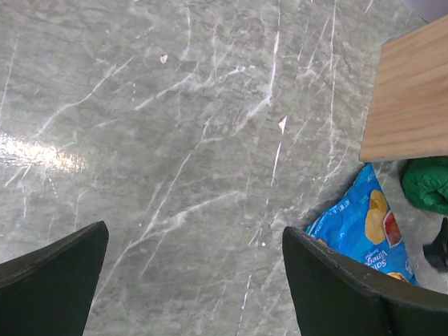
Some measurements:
* **TCP lateral offset to the blue chip bag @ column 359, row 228:** Right by 8.4 inches.
* **the blue chip bag ahead of fingertips along the gripper's pointing direction:** 6.2 inches.
